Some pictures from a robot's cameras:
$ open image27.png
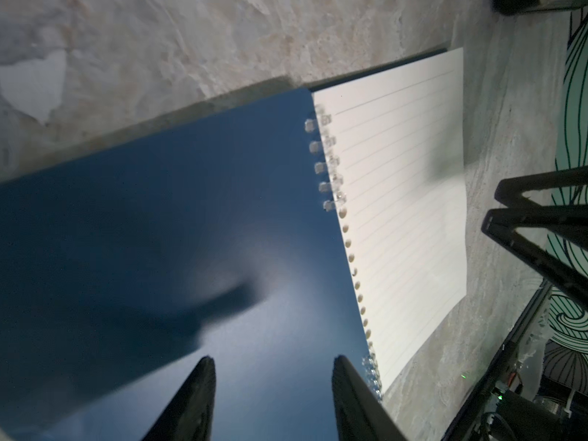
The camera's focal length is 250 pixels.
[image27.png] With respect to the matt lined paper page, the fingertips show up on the left side of the frame.
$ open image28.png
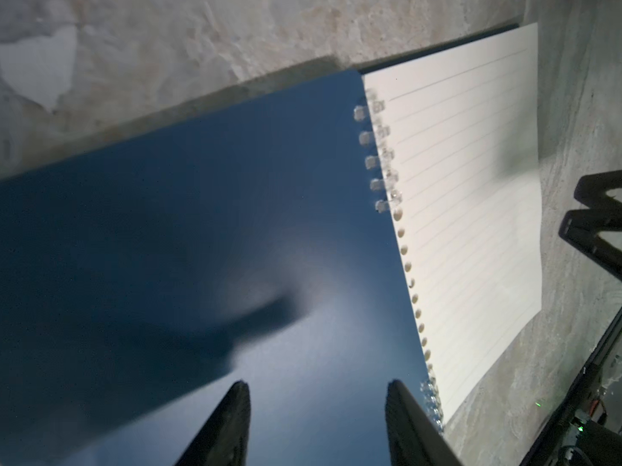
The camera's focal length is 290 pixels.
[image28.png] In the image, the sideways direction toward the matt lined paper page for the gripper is right.
